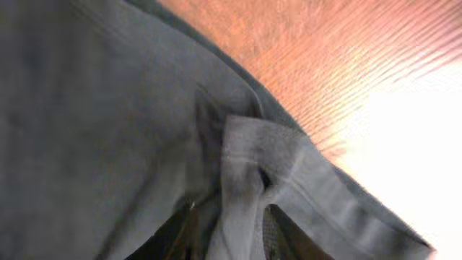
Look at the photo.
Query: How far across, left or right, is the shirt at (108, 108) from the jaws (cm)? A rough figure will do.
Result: Left: 9 centimetres
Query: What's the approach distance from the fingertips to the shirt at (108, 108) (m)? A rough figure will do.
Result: 0.09 metres
